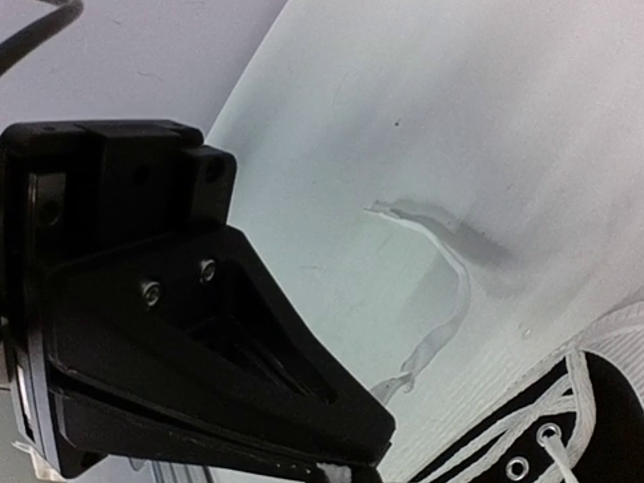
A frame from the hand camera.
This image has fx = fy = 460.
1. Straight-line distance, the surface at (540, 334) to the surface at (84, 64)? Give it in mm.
580 millimeters
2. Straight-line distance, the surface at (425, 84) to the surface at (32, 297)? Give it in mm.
277 millimeters
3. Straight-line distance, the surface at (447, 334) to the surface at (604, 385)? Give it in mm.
105 millimeters
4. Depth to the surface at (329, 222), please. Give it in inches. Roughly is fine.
13 inches
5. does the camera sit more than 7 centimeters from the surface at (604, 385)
Yep
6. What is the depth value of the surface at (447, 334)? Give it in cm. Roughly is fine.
23 centimeters
